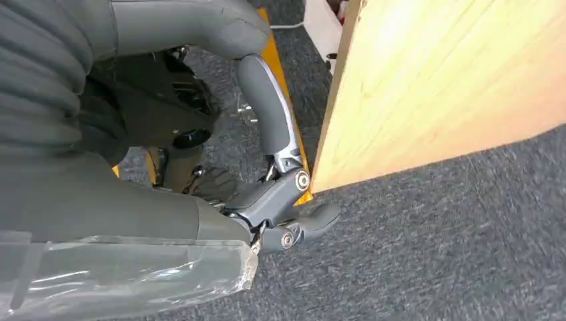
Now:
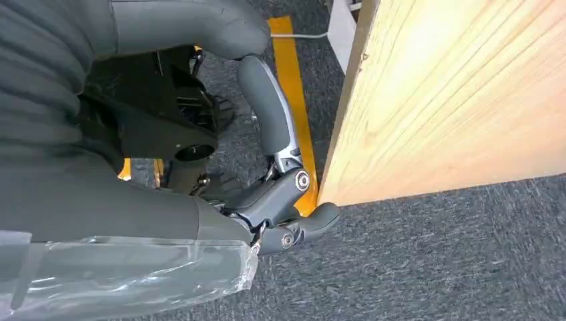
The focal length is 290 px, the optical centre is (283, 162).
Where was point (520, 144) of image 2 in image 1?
[497, 103]
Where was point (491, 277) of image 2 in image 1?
[480, 240]
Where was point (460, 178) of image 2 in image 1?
[444, 148]
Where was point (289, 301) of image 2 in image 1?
[292, 286]
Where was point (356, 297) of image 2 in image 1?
[357, 273]
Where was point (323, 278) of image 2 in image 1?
[323, 259]
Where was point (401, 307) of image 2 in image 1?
[400, 278]
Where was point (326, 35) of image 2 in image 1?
[302, 24]
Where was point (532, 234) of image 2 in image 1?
[513, 195]
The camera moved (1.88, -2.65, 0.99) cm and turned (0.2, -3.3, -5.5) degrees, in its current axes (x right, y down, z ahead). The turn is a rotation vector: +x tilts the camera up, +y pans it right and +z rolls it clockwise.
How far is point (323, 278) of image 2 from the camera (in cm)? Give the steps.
Match in image 1: (323, 259)
Lens distortion: small
Without the rotation = (323, 259) rotated by (-0.2, 3.3, 5.5) degrees = (331, 265)
Disparity in y = 265 - 278 = -13 px
Pixels from centre = 265 - 162 = 103 px
Depth = (focal length * move down - pixels from centre * move ahead) / disparity = (290 * (-2.65) - 103 * 0.99) / (-13) = (-768.5 - 101.97) / (-13) = -870.47 / (-13) = 67.0 cm
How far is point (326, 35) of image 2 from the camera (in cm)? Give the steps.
Match in image 1: (302, 24)
Lens distortion: small
Without the rotation = (302, 24) rotated by (-0.2, 3.3, 5.5) degrees = (332, 28)
Disparity in y = 28 - 35 = -7 px, too small to triangulate
Estimated depth ≈ 85.2 cm
